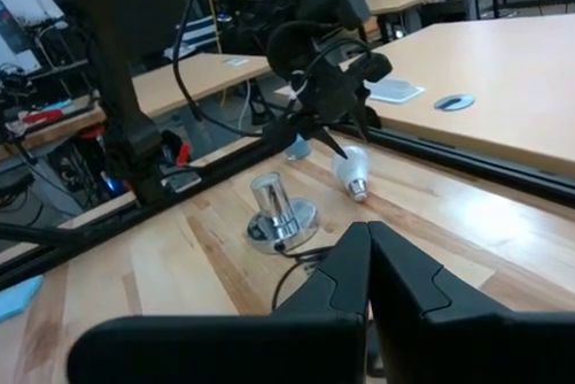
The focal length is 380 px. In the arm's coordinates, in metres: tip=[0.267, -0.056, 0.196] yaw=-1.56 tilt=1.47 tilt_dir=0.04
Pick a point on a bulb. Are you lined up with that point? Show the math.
Bulb: pixel (350, 169)
Where the gripper would land if lowered straight down: below the image
Offset right in the image ≈ -0.044 m
Offset up in the image ≈ 0.388 m
Image right, in the arm's axes = (cos(yaw), sin(yaw)) = (cos(-1.56), sin(-1.56)) = (0.011, -1.000)
Image up, in the arm's axes = (-sin(yaw), cos(yaw)) = (1.000, 0.011)
Move = offset right × image right + offset up × image up = -0.044 × (0.011, -1.000) + 0.388 × (1.000, 0.011) = (0.388, 0.048) m
Target = tip + move = (0.267, -0.056) + (0.388, 0.048) = (0.655, -0.008) m
Distance to move = √(0.388² + 0.048²) = 0.391 m
Lined up (within 0.02 m)? 0.391 ≥ 0.02, so no
